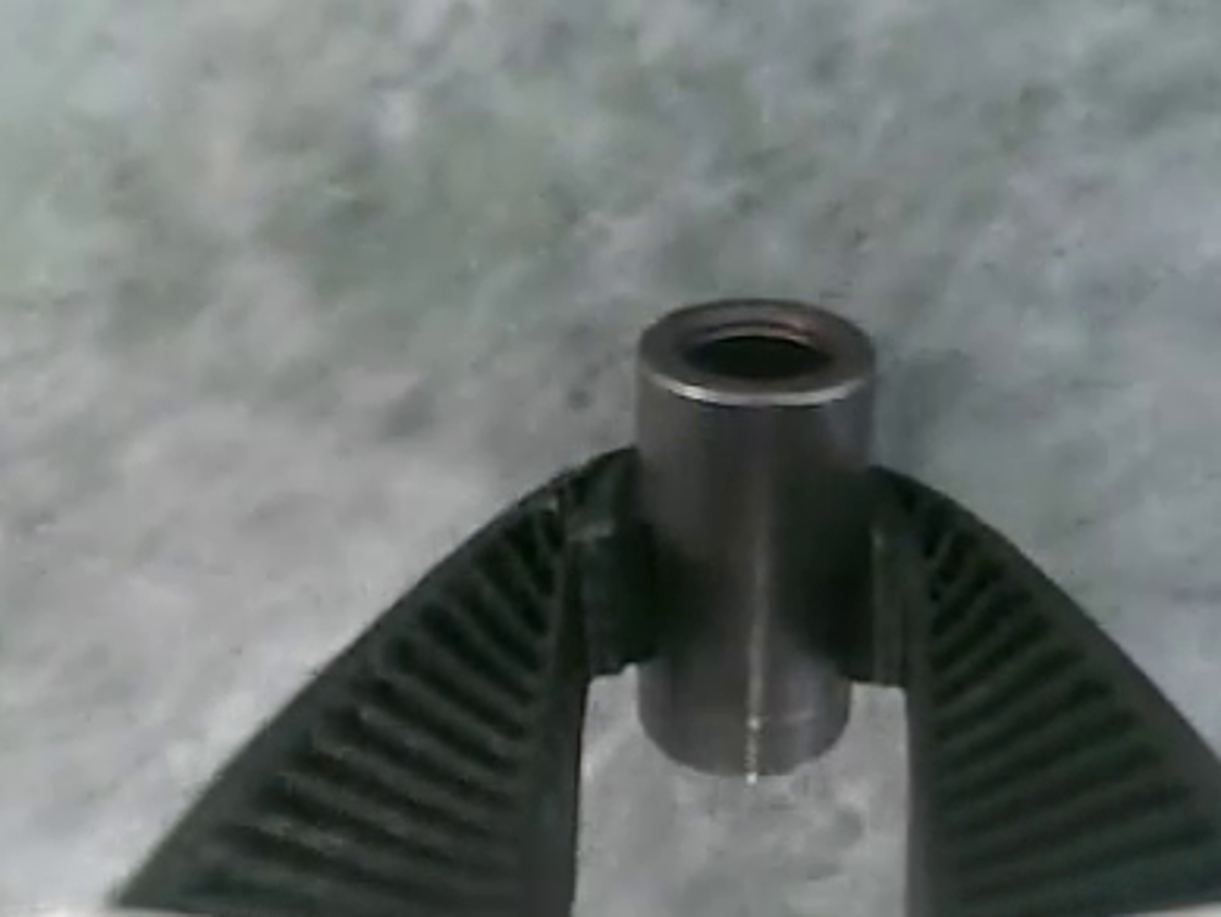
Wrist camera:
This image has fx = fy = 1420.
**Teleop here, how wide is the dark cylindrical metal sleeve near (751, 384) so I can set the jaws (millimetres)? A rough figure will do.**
17 mm, roughly.

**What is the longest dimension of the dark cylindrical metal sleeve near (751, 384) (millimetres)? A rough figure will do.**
Roughly 39 mm.

